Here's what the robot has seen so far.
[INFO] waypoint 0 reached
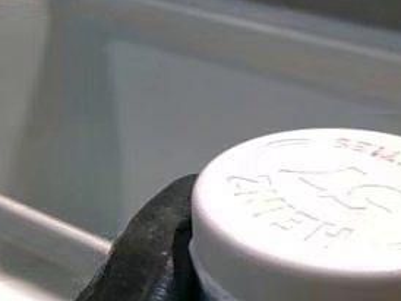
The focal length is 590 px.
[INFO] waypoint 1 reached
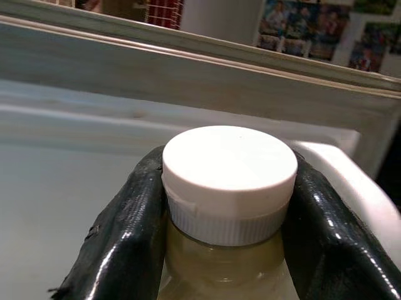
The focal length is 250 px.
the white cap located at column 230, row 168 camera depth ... 2.5 inches
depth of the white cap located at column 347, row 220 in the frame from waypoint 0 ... 2.5 inches
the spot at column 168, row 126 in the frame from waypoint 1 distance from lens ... 5.5 inches
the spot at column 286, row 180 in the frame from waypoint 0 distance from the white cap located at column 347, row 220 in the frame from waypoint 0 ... 0.5 inches
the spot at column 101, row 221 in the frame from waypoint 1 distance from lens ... 2.4 inches
